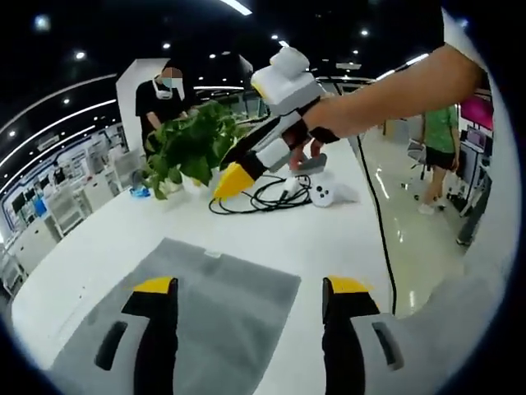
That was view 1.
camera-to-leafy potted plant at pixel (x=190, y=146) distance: 0.477 metres
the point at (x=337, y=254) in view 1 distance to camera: 0.291 metres
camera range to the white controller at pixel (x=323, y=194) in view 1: 0.429 metres
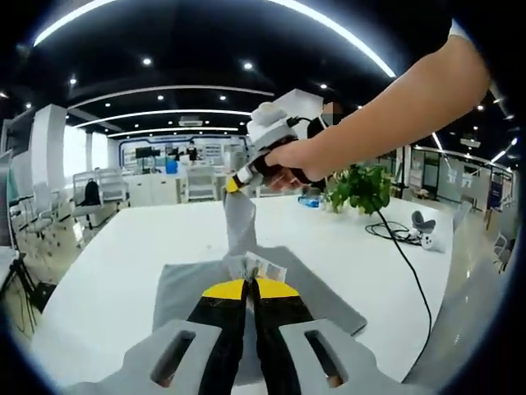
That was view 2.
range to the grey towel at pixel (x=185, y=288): 0.335 metres
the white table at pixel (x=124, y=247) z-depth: 0.455 metres
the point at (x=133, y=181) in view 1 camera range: 0.708 metres
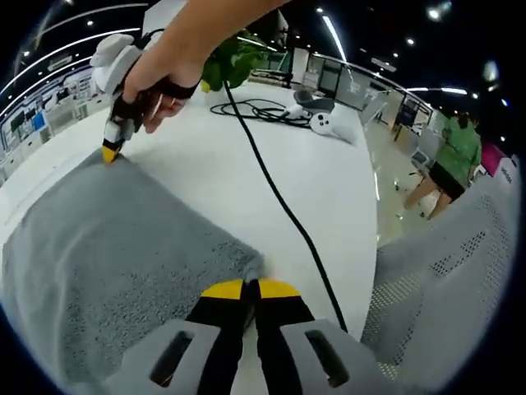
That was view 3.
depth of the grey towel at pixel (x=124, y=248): 0.118 metres
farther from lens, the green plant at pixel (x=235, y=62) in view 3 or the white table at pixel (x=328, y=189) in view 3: the green plant
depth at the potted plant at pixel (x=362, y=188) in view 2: 0.733 metres
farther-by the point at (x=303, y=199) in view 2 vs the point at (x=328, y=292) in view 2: 0.798 metres
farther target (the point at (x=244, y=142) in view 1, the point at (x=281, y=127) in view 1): the point at (x=244, y=142) in view 1
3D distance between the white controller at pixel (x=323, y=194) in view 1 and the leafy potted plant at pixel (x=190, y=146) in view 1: 0.399 metres
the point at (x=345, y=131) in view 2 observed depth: 0.197 metres
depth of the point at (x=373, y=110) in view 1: 0.155 metres
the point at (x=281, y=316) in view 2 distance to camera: 0.068 metres
